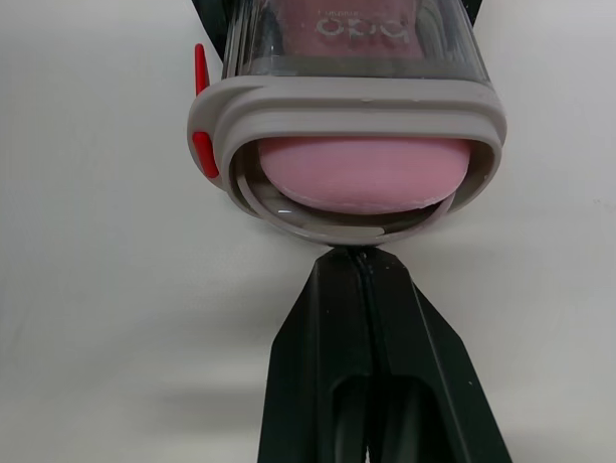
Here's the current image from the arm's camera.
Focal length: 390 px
Estimate the camera's range to the spot at pixel 311,139. (in millimeters) A rough figure will do. Reply in plain English.
About 75 millimetres.
If you measured from the camera, would the spot at pixel 172,271 or the spot at pixel 394,119 be closer? Reply in plain English.
The spot at pixel 394,119.
What depth would a depth sensor at the camera report for the spot at pixel 392,131? (in millimeters) A rough figure will do. Reply in plain English.
71 millimetres, roughly.
which of the spot at pixel 209,282 and the spot at pixel 303,114 does the camera see from farther away
Reply in plain English.
The spot at pixel 209,282 is farther.
The spot at pixel 218,159 — depth? (in millimeters) A rough figure will do. Reply in plain English.
86 millimetres or so.
